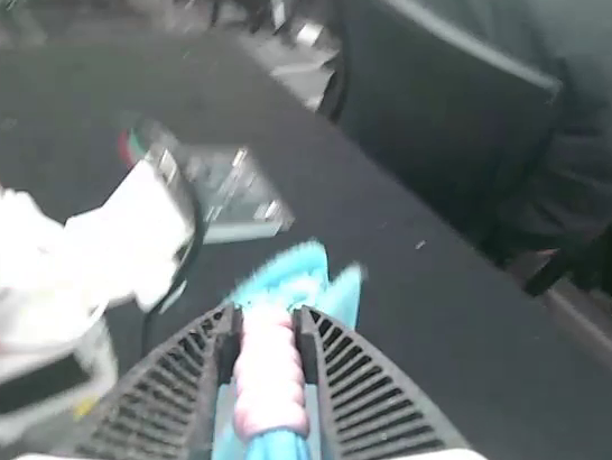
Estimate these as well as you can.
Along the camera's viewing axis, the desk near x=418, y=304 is 45.2 centimeters out.
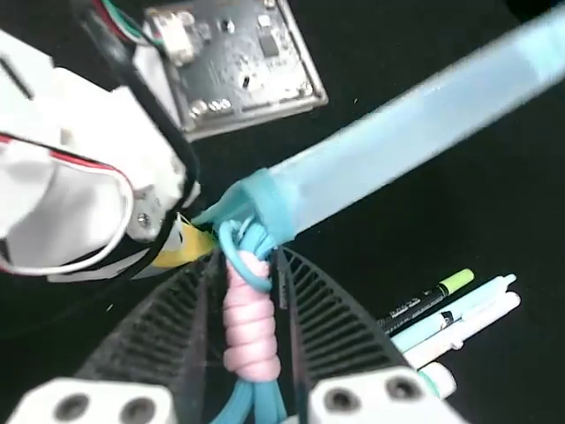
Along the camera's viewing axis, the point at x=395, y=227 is 27.5 centimeters out.
